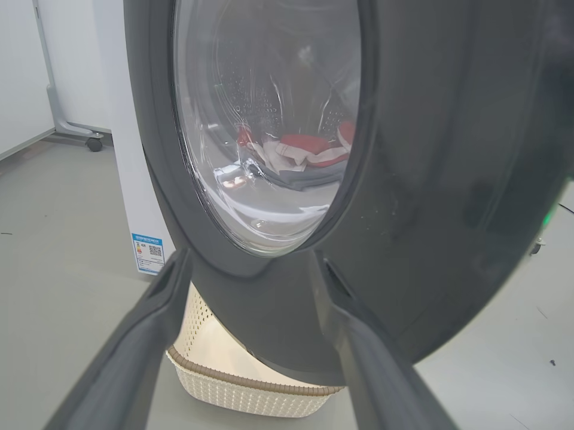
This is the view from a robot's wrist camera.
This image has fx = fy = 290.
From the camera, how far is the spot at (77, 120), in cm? 106.8 centimetres
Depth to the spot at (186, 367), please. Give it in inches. 13.4 inches
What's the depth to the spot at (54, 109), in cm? 102.4 centimetres
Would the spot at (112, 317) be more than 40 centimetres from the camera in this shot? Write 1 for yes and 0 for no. 1
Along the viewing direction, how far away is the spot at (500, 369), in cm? 58.2 centimetres
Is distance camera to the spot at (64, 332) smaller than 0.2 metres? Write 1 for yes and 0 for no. 0
